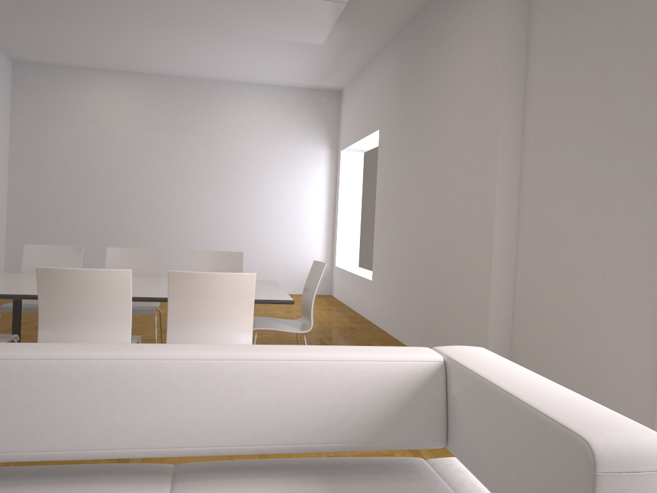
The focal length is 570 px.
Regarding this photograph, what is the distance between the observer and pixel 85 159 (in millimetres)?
8991

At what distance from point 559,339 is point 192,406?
2791mm

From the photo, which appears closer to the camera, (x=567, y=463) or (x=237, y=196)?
(x=567, y=463)

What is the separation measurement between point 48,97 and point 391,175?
227 inches

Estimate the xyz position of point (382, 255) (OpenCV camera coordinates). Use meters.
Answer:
(0.65, 0.26, 6.89)

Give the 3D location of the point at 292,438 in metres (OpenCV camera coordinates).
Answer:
(-0.09, 0.54, 1.51)

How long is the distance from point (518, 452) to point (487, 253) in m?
3.08

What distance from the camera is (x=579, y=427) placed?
1075mm

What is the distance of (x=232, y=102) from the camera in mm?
9401

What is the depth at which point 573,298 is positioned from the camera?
346 centimetres

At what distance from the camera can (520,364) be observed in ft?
13.2

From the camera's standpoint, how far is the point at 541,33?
12.9 ft

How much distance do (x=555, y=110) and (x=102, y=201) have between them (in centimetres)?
737

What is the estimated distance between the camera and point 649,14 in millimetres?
2940

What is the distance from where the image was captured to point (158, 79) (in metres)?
9.17

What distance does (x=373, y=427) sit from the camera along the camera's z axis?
1.55 meters

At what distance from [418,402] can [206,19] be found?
545 centimetres

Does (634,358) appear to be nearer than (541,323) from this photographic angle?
Yes

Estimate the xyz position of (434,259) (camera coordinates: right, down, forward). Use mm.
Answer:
(975, 224, 5221)

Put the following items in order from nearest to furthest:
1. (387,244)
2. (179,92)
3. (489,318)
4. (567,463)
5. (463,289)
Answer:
1. (567,463)
2. (489,318)
3. (463,289)
4. (387,244)
5. (179,92)

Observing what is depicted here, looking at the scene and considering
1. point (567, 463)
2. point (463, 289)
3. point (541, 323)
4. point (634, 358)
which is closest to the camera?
point (567, 463)

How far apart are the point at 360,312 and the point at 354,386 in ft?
20.7

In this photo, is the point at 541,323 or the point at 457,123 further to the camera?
the point at 457,123
